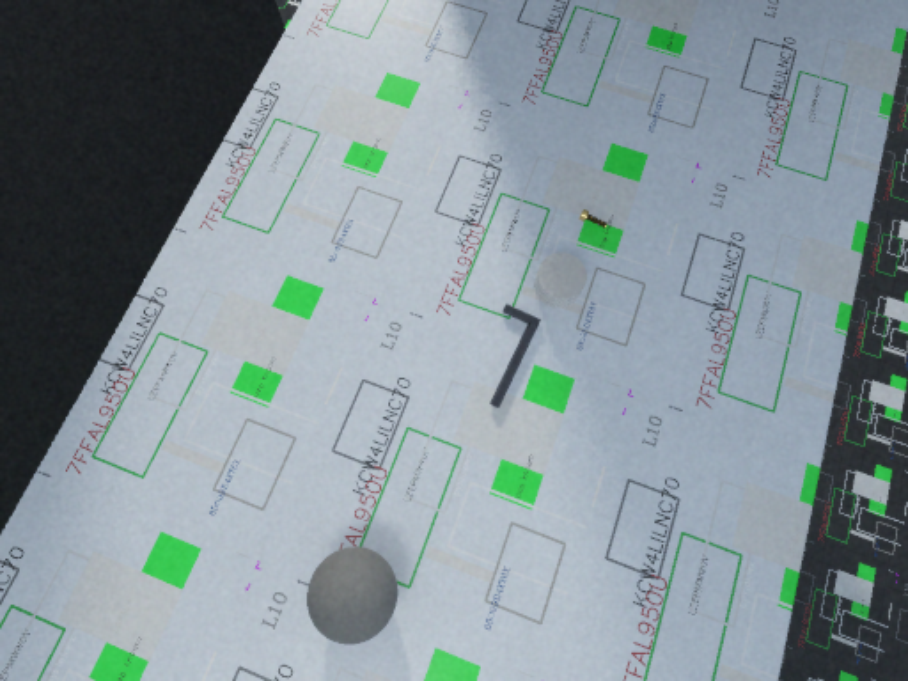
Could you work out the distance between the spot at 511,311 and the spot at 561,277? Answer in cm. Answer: About 4.5 cm
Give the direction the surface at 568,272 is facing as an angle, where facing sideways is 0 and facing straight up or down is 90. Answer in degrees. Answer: About 90 degrees
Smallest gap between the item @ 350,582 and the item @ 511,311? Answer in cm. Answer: About 12.8 cm
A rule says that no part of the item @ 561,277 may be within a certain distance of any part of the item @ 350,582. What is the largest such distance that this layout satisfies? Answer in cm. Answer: About 21.7 cm
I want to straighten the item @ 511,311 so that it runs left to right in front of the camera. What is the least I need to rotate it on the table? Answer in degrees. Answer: About 64 degrees
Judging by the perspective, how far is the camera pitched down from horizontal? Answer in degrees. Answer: About 74 degrees
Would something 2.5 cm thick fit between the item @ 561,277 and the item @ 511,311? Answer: Nope
